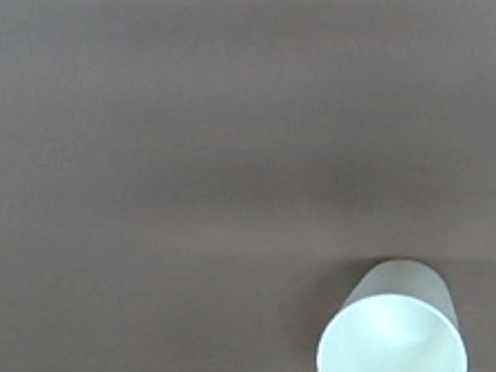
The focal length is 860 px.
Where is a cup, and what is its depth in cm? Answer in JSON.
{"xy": [393, 357], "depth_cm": 48.7}
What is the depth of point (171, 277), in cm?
52.6
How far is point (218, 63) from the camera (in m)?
0.50
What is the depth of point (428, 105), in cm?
48.8
